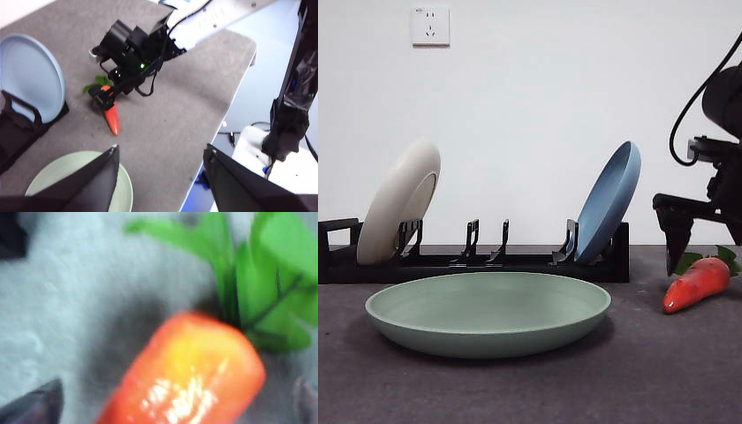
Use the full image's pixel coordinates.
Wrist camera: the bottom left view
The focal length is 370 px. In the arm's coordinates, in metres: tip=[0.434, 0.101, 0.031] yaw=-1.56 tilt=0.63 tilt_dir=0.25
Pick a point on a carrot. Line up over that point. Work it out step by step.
Carrot: at (159, 422)
Where the gripper would land: (181, 388)
Offset right in the picture ≈ -0.003 m
Offset up in the picture ≈ -0.012 m
Picture right, in the arm's axes = (cos(yaw), sin(yaw)) = (cos(-1.56), sin(-1.56)) = (0.011, -1.000)
Picture up, in the arm's axes = (-sin(yaw), cos(yaw)) = (1.000, 0.011)
Move = offset right × picture right + offset up × picture up = -0.003 × (0.011, -1.000) + (-0.012) × (1.000, 0.011) = (-0.012, 0.003) m
Goal = tip + move = (0.434, 0.101) + (-0.012, 0.003) = (0.422, 0.104) m
Length of the move = √((-0.012)² + 0.003²) = 0.012 m
Lined up to begin with (within 0.02 m)? 0.012 < 0.02, so yes
